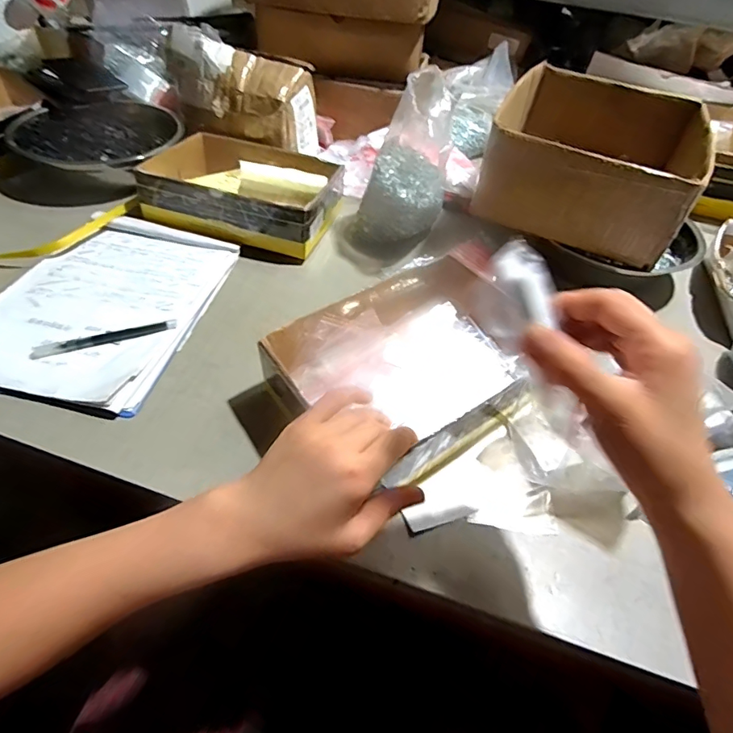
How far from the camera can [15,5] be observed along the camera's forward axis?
104.1cm

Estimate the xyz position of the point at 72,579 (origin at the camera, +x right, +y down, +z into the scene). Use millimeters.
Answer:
(-174, 125, 296)

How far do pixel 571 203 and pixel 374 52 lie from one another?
1.575 feet

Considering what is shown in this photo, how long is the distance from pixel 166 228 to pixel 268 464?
45.9 cm

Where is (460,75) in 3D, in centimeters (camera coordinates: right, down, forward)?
(18.3, -56.7, 89.7)

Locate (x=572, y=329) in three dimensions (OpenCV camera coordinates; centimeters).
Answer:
(13.9, -2.6, 32.2)

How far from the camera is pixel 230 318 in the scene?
57.3cm

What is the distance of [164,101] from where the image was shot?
2.675 feet

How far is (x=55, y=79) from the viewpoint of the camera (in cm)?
75.1

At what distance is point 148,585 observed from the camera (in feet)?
0.996

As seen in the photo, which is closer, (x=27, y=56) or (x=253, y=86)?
(x=253, y=86)

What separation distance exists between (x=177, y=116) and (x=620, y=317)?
836 millimetres

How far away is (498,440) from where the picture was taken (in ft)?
1.580

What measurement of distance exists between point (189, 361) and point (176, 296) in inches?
4.02

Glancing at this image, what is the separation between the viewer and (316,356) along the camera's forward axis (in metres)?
0.510

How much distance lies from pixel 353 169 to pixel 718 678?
0.765 metres

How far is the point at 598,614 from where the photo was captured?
39.0cm

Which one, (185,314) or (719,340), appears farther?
(719,340)

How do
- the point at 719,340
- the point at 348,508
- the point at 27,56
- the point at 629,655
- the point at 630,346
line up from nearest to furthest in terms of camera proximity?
1. the point at 630,346
2. the point at 348,508
3. the point at 629,655
4. the point at 719,340
5. the point at 27,56

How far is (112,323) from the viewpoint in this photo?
53.5 centimetres

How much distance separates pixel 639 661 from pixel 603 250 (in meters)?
0.437

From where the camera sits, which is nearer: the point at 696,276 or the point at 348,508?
the point at 348,508

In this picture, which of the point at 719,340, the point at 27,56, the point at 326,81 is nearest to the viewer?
the point at 719,340
